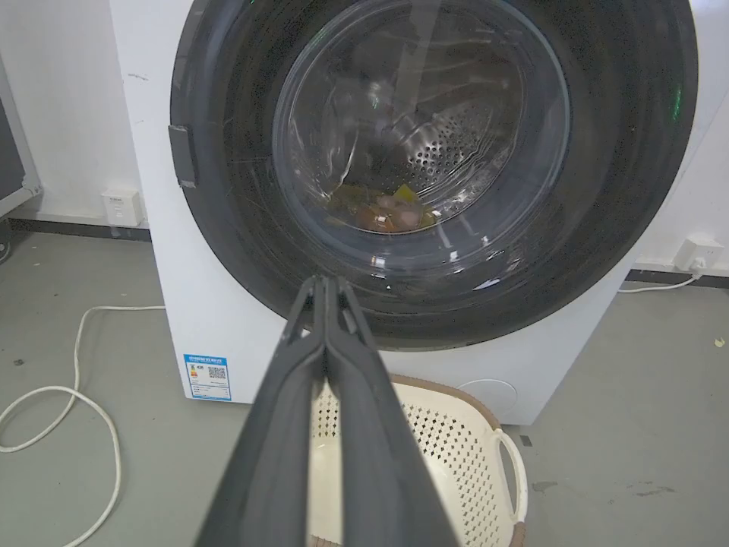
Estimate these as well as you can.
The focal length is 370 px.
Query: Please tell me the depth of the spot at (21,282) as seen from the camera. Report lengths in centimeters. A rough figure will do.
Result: 86
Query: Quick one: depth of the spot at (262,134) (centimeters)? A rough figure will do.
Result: 38
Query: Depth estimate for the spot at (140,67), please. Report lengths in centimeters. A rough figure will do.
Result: 34
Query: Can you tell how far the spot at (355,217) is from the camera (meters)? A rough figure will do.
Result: 0.48
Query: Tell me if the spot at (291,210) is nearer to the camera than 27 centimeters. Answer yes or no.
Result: no
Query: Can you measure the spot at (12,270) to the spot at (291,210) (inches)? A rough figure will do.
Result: 38
